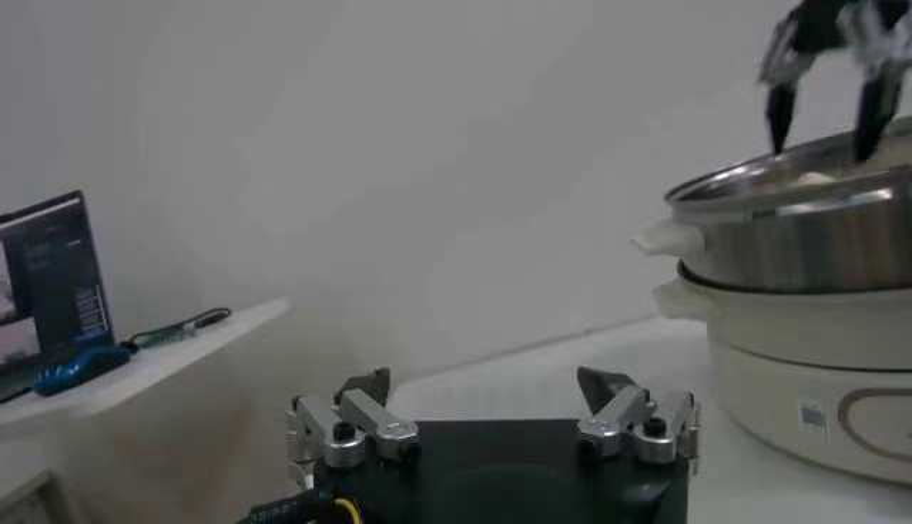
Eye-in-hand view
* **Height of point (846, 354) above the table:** 0.10 m
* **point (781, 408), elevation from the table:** 0.05 m
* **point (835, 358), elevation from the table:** 0.10 m
